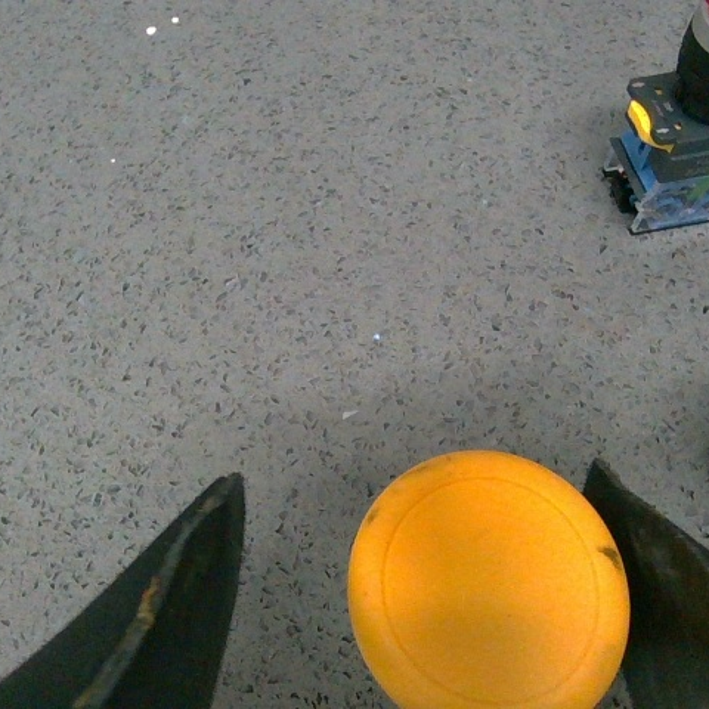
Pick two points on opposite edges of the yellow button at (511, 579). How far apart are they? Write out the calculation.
True size: about 3.6 cm
Endpoints: (349, 579), (625, 579)
Size in pixels = 625 - 349 = 276 px
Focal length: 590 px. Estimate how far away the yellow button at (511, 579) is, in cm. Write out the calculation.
Distance from the camera = focal length * true size / size in pixels = 590 * 3.6 / 276 = 7.7 cm
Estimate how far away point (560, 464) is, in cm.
16.1
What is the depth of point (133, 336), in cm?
19.0
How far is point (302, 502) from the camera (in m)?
0.162
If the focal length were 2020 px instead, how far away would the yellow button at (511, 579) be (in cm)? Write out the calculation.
Distance from the camera = focal length * true size / size in pixels = 2020 * 3.6 / 276 = 26.3 cm
